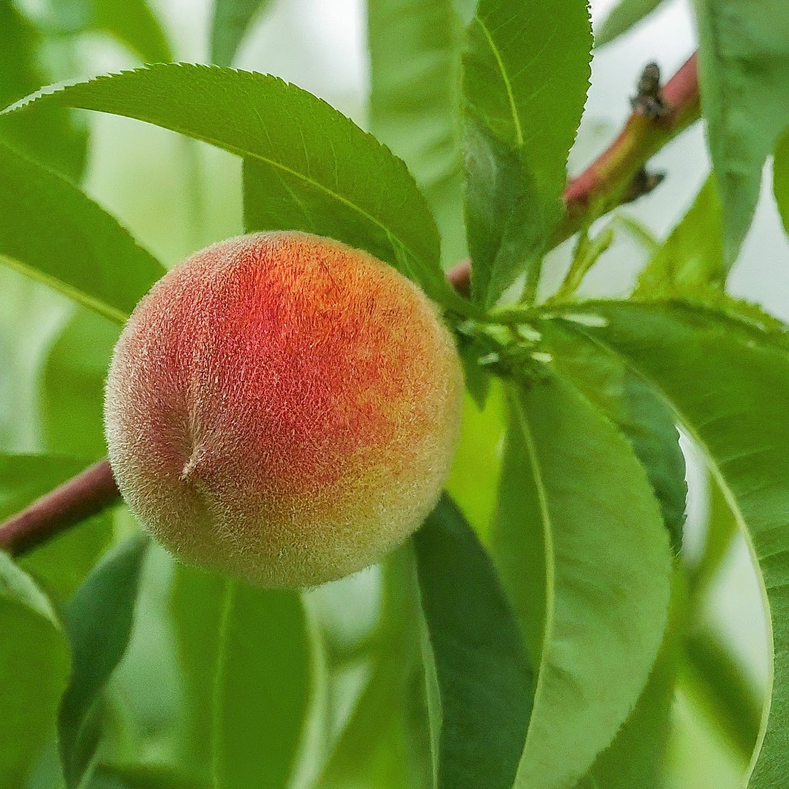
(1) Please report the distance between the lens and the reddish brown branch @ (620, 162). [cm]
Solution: 31.3
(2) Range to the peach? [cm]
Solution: 23.3
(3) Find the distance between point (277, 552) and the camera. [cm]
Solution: 23.9
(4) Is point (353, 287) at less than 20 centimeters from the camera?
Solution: nope
